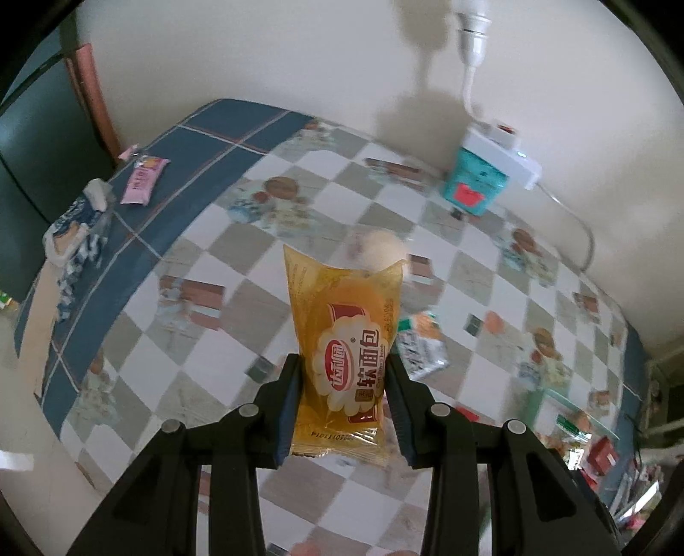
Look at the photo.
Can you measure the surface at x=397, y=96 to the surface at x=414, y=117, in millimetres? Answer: 44 mm
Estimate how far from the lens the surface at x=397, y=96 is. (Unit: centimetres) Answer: 31.4 cm
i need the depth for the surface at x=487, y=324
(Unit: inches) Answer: 11.0 in
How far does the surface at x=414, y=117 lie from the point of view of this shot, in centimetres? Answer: 33.3 cm
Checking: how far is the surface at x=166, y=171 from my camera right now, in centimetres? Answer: 32.4 cm
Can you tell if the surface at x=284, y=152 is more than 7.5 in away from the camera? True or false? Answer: True
